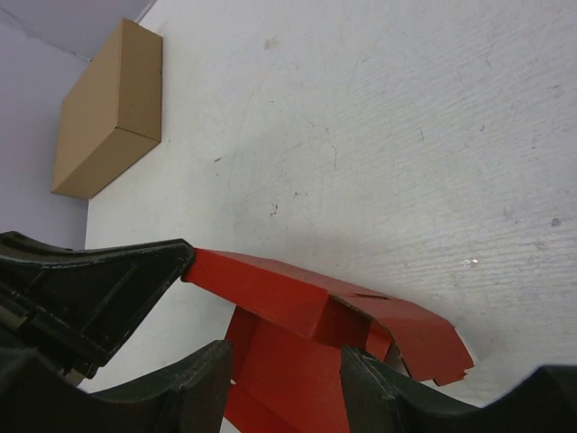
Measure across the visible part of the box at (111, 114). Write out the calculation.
Physical span ≈ 25.8 cm
Edges: (103, 187), (123, 20)
Apparent span = sqrt((123 - 103)^2 + (187 - 20)^2) = 168 px
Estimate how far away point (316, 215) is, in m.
0.275
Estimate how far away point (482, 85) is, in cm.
20.4
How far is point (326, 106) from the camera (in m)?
0.285
